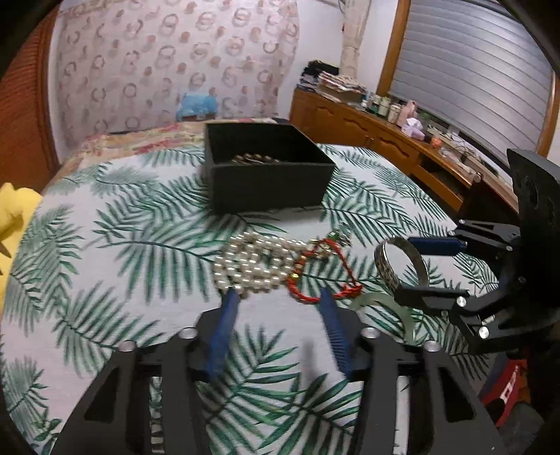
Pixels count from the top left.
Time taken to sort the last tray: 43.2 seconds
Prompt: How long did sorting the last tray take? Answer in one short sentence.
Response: It took 43.2 seconds.

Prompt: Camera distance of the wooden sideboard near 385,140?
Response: Around 1194 millimeters.

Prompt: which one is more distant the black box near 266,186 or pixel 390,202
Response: Pixel 390,202.

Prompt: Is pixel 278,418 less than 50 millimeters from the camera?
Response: No.

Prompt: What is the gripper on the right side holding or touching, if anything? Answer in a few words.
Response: A dark ring-shaped band

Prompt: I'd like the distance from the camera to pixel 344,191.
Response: Around 289 millimeters.

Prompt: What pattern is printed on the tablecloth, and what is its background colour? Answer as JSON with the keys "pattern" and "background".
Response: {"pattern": "green palm leaves", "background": "white"}

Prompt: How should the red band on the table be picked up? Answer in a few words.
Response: Pinch it gently, without pulling

